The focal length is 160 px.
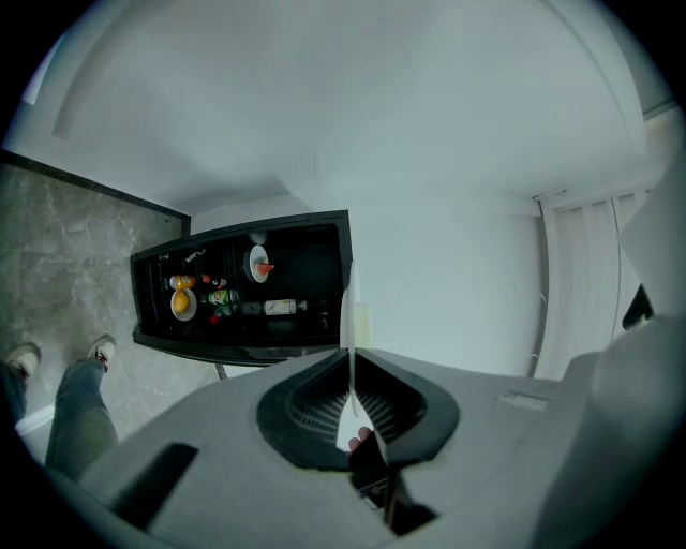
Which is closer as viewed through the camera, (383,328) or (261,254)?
(261,254)

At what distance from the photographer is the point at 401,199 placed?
0.84m

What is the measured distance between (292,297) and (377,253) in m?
0.49

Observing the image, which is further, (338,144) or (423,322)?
(423,322)

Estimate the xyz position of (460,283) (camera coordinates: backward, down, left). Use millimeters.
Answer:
(-870, 66, -701)

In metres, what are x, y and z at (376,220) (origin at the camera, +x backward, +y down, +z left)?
(-0.846, -0.287, -0.167)

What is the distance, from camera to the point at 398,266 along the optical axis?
2.822 feet

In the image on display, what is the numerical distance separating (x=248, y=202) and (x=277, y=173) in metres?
0.34

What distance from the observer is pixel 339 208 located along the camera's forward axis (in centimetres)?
82.5

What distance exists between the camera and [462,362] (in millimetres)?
888

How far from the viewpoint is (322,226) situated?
440 mm

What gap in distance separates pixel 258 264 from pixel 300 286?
216mm

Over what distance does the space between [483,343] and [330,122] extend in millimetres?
1489

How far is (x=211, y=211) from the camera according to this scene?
0.80 metres

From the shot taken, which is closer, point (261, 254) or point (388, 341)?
point (261, 254)

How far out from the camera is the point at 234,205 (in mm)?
797

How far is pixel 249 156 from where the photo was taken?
453 mm

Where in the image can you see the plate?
(351, 312)
